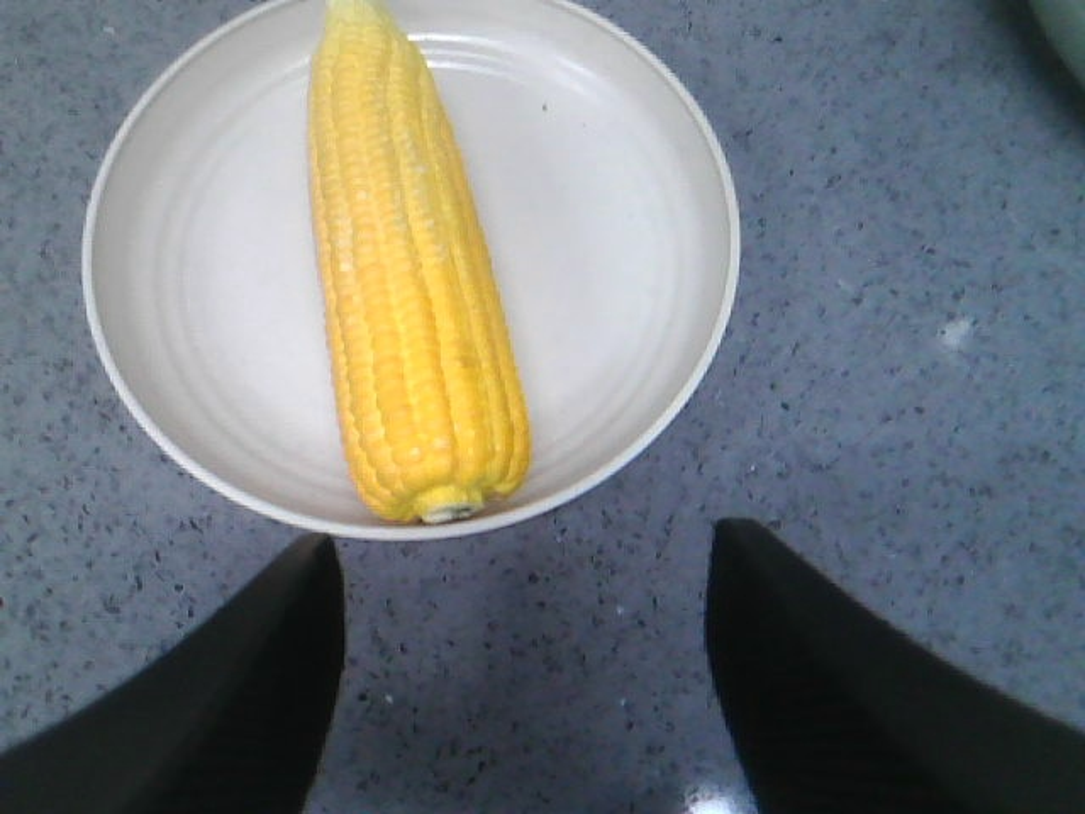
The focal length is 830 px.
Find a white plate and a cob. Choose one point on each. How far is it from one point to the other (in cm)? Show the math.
White plate: pixel (600, 178), depth ≈ 28.4 cm
Cob: pixel (431, 411), depth ≈ 20.1 cm
Gap in the image plane ≈ 8.9 cm
Depth gap = 28.4 - 20.1 = 8.3 cm
Straight-line distance = √(gap in the image plane² + depth gap²) = √(8.9² + 8.3²) = 12.2 cm
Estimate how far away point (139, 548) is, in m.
0.24
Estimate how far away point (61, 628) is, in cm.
22.9
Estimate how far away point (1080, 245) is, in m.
0.28
